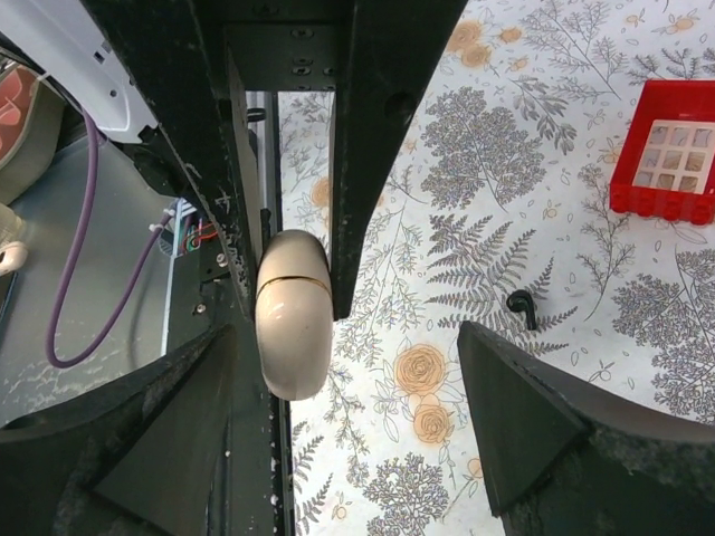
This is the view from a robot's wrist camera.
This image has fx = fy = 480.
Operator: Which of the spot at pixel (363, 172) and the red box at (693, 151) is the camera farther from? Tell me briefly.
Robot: It's the red box at (693, 151).
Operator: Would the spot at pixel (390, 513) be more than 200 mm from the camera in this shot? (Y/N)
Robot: Y
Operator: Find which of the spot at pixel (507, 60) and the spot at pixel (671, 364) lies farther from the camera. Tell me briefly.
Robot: I think the spot at pixel (507, 60).
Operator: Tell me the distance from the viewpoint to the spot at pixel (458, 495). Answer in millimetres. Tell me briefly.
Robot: Looks like 314 mm.
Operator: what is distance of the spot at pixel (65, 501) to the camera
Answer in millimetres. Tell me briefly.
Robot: Roughly 60 mm.
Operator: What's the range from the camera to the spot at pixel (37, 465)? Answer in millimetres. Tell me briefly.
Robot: It's 55 mm away.
